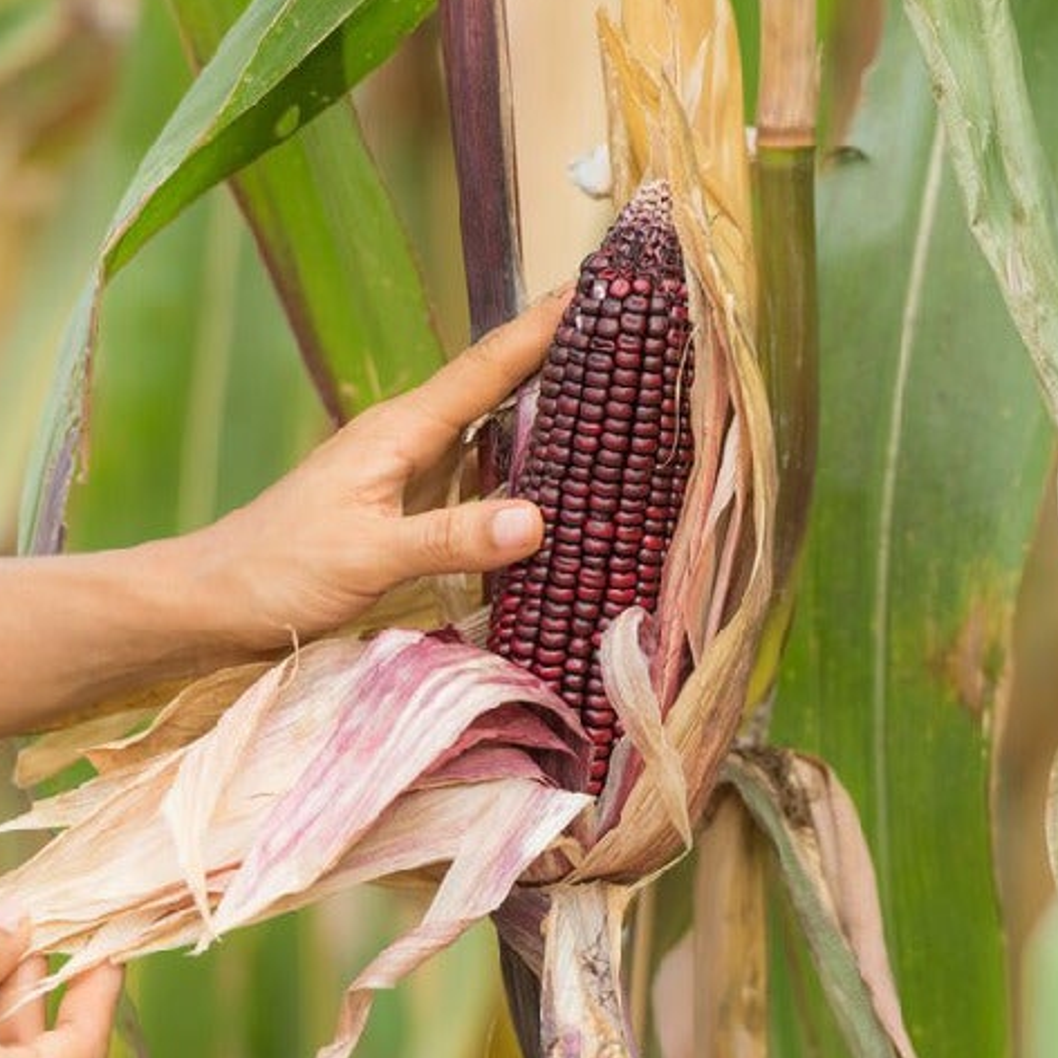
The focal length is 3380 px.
> How long is the corn cob, measured along its longest visible side? (Unit: millimetres) Leave out the unit.
174
> how far away is the corn cob from the camera in this shot
(Unit: millimetres) Leave out the unit.
968
> Find the true width of the corn cob. (Unit: millimetres) Leave out the unit.
50
